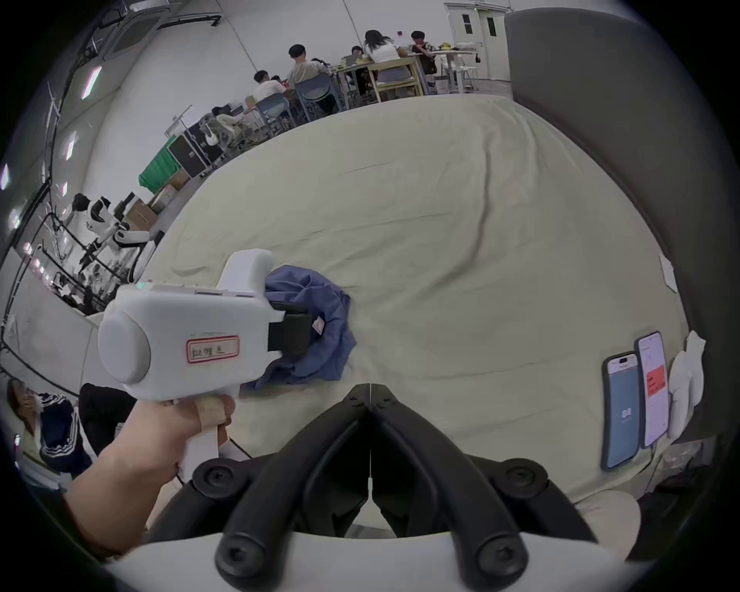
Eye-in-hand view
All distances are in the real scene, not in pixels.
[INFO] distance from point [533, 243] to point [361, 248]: 27.7 cm
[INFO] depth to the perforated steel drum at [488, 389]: not in the image
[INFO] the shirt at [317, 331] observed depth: 26.6 cm
